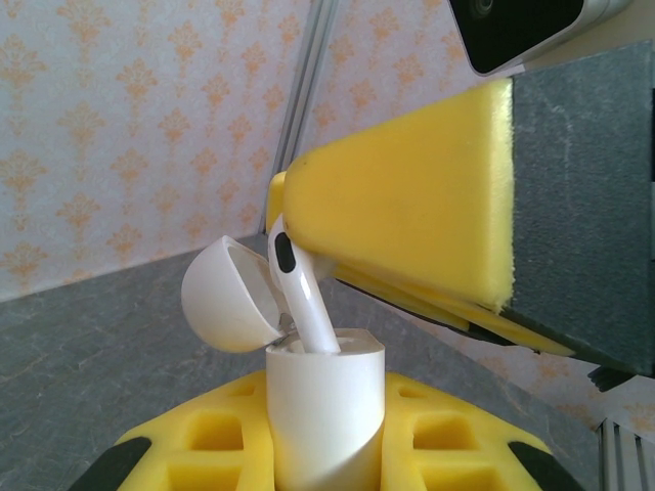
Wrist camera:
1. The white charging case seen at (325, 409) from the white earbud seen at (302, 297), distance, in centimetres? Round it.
Around 2 cm
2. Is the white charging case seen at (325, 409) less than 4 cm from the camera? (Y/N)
N
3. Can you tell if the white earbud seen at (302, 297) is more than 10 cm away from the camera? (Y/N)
N
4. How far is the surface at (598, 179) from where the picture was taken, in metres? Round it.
Around 0.06 m
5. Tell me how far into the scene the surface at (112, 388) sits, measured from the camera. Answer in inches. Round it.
Around 17 in
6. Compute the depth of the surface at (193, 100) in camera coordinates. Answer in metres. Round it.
Around 0.64 m
